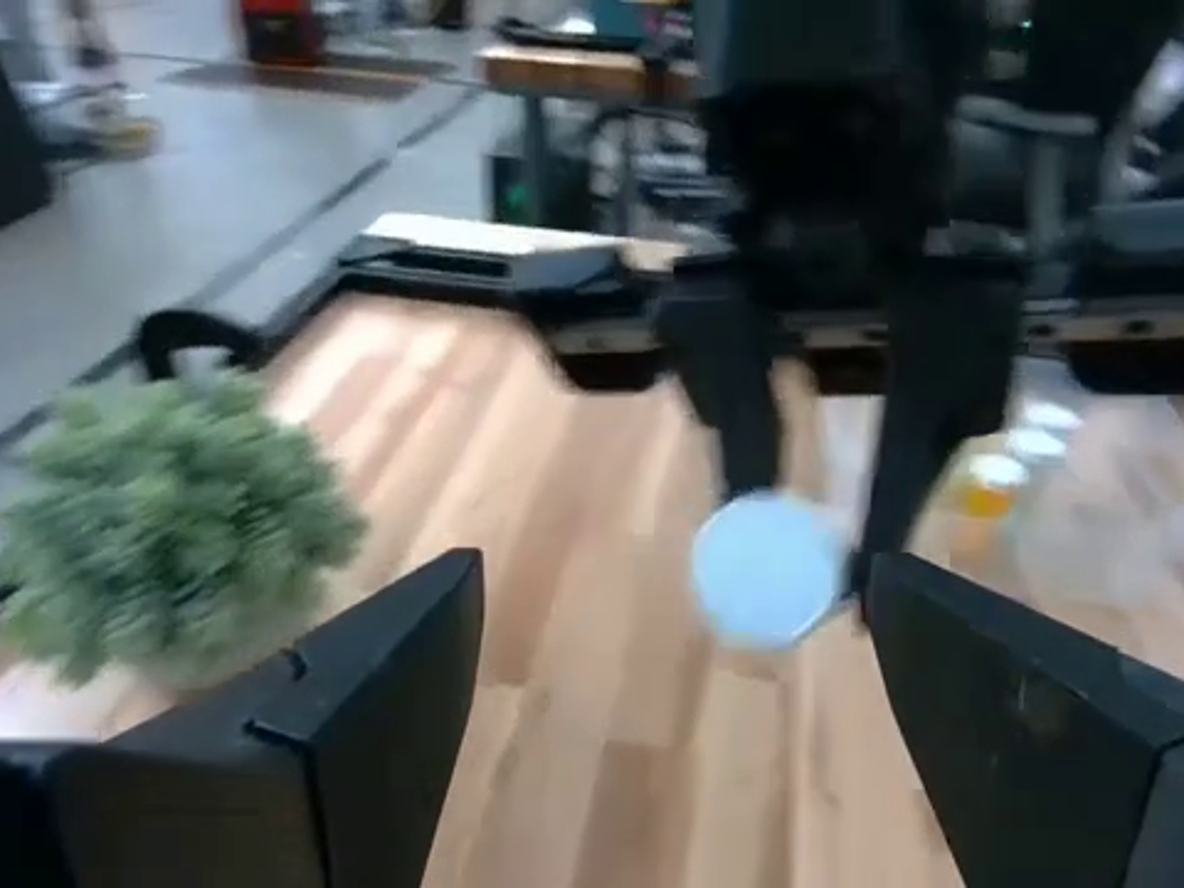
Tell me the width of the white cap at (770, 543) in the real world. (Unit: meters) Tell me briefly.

Side to side, the width of the white cap at (770, 543) is about 0.028 m.

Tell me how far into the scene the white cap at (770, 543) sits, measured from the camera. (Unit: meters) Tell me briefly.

In camera coordinates, the white cap at (770, 543) has a depth of 0.152 m.

